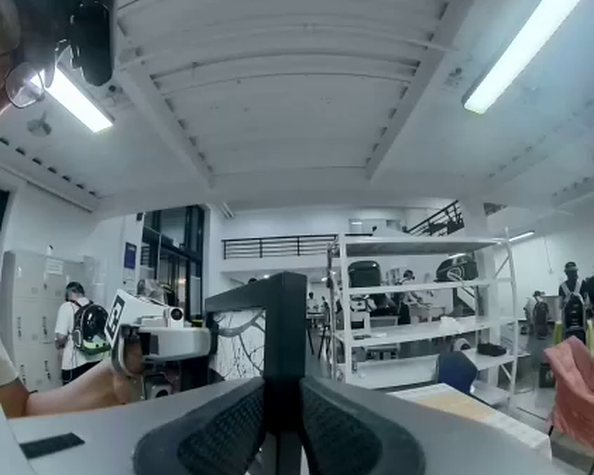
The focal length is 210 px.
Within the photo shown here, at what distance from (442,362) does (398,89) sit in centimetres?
224.7

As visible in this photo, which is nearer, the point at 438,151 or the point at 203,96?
the point at 203,96

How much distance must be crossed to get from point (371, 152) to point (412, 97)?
853mm

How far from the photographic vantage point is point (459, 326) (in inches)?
54.25

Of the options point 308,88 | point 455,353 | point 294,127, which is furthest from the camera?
point 294,127

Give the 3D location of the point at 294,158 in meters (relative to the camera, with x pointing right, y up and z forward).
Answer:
(-0.027, 0.918, 2.452)

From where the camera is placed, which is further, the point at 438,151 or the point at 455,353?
the point at 438,151

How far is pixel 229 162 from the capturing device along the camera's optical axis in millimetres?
2398

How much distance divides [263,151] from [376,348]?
8.992 ft

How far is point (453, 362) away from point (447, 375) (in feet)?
0.385

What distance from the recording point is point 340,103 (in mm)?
1805

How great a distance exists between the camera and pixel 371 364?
5.820 feet

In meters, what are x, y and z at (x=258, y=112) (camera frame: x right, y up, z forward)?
(-0.329, 1.154, 1.837)

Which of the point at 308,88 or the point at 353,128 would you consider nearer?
the point at 308,88

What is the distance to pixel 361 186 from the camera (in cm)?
261.6

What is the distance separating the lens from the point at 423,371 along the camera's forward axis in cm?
145.1

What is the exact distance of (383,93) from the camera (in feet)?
5.496

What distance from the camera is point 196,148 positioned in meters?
2.124

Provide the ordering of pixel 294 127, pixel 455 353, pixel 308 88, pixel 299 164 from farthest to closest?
pixel 299 164
pixel 294 127
pixel 308 88
pixel 455 353

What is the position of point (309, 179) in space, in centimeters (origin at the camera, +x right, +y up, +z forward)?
(15.7, 71.0, 261.6)

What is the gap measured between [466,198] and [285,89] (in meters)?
2.432

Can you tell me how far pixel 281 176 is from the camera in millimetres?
2613

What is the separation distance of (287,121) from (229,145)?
2.167 feet
